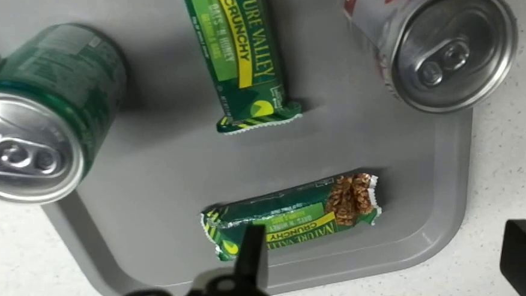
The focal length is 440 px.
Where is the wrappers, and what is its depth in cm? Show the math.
Pixel: (241, 45)
Edge pixels: (205, 58), (275, 39)
Apparent size = √((275 − 205)² + (58 − 39)²) = 73 px
Physical size ≈ 4.2 cm
Distance from the camera = focal length × physical size / apparent size = 440 × 4.2 / 73 = 25.3 cm
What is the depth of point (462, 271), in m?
0.417
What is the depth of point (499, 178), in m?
0.359
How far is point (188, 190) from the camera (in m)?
0.328
